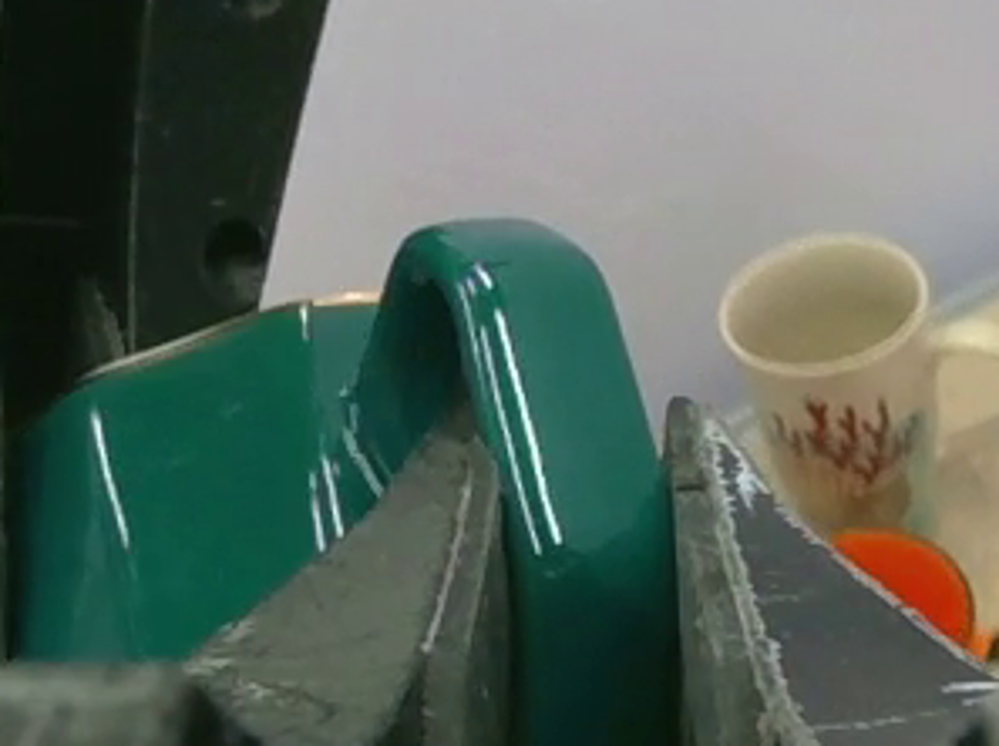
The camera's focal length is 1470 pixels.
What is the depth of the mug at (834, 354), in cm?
66.7
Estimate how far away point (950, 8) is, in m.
0.80
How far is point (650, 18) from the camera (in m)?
0.72
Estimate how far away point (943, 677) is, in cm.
7.8
